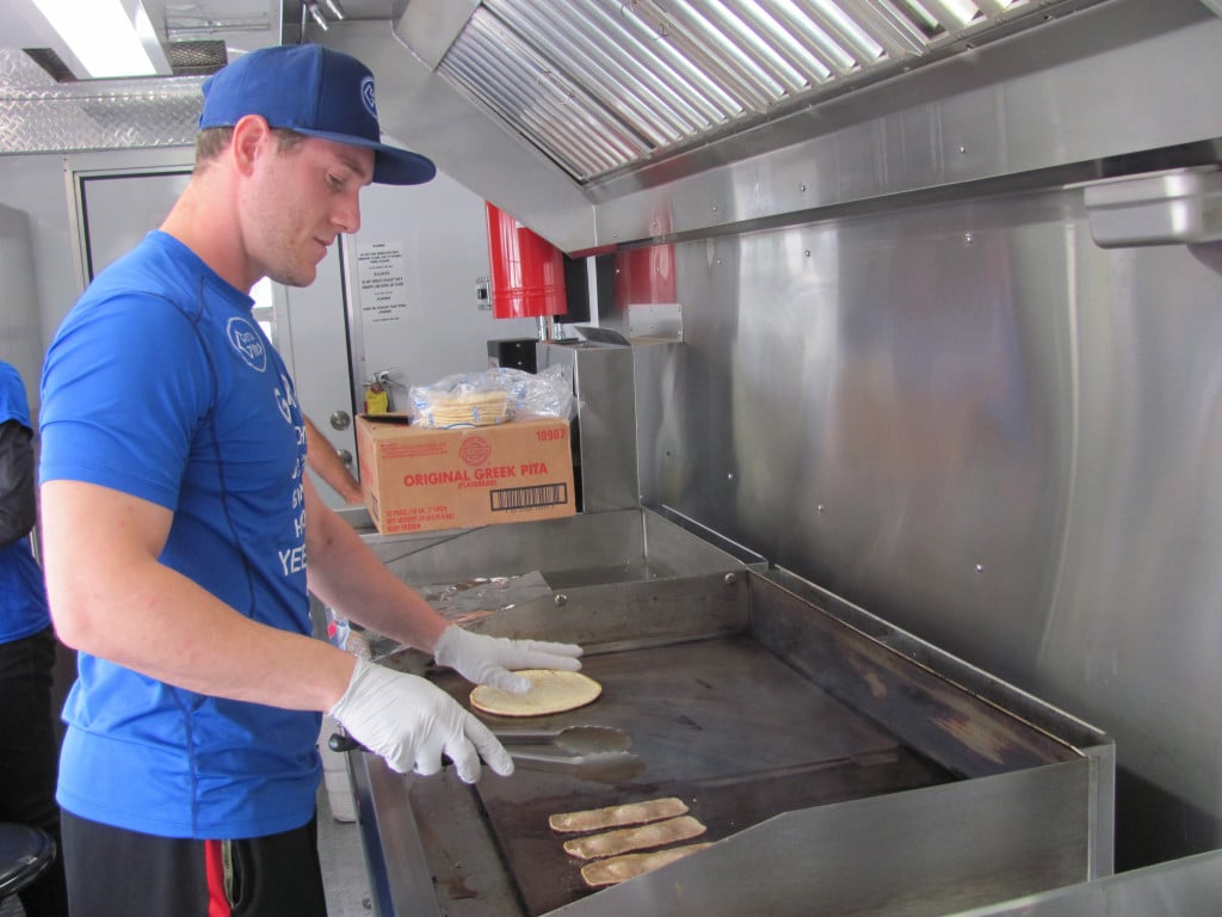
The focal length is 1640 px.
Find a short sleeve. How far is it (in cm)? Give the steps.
Pixel: (124, 398)
Edges: (107, 486), (144, 295)
Apparent span = √((144 − 107)² + (486 − 295)²) = 195 px
Real span ≈ 19.4 cm
Depth = focal length × real span ÷ apparent span = 1640 × 19.4 ÷ 195 = 163.2 cm
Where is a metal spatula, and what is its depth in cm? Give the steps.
Pixel: (547, 762)
Edges: (326, 743), (642, 769)
Apparent span = √((642 − 326)² + (769 − 743)²) = 317 px
Real span ≈ 36.9 cm
Depth = focal length × real span ÷ apparent span = 1640 × 36.9 ÷ 317 = 190.9 cm
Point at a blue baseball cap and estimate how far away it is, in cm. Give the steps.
Pixel: (309, 103)
Edges: (221, 68), (437, 168)
Apparent span = √((437 − 221)² + (168 − 68)²) = 238 px
Real span ≈ 26.2 cm
Depth = focal length × real span ÷ apparent span = 1640 × 26.2 ÷ 238 = 180.5 cm
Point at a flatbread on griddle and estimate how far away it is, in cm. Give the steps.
Pixel: (634, 837)
Edges: (565, 851), (703, 825)
Apparent span = √((703 − 565)² + (851 − 825)²) = 140 px
Real span ≈ 15.2 cm
Depth = focal length × real span ÷ apparent span = 1640 × 15.2 ÷ 140 = 178.1 cm
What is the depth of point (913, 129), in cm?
188.9
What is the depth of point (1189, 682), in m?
1.71
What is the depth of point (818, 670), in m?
2.15
